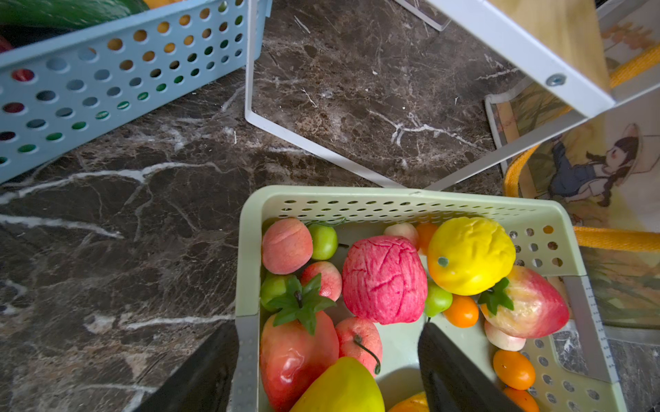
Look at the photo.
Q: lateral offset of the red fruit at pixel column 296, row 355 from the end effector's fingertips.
1.8 centimetres to the left
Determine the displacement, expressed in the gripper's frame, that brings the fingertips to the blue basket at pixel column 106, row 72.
13.7 centimetres to the left; 9.4 centimetres up; 10.5 centimetres forward
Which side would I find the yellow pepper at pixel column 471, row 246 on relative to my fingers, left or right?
Right
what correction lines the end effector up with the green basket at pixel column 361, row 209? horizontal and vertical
2.9 centimetres to the right; 0.3 centimetres up
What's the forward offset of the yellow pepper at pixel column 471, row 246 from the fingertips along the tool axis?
6.9 centimetres
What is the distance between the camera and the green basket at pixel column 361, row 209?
18.4 centimetres
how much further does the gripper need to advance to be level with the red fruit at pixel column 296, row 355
3.0 centimetres
